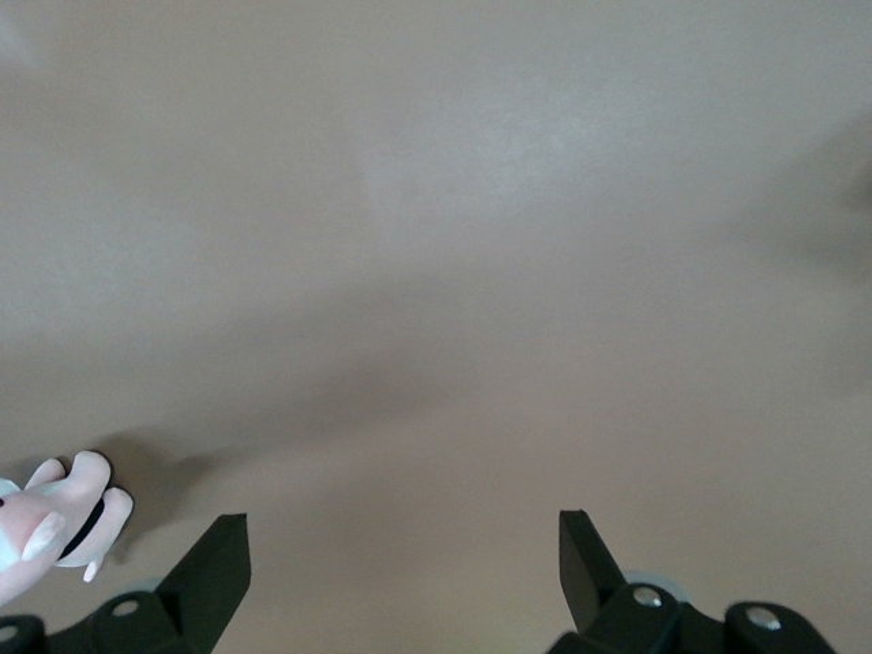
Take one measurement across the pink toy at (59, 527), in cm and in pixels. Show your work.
Real size ≈ 11.9 cm
Edge pixels: (42, 463), (70, 565)
Size in pixels = √((70 - 42)² + (565 - 463)²) = 106 px
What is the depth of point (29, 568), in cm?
47.3
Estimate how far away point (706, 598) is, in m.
0.63
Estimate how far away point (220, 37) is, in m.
0.51
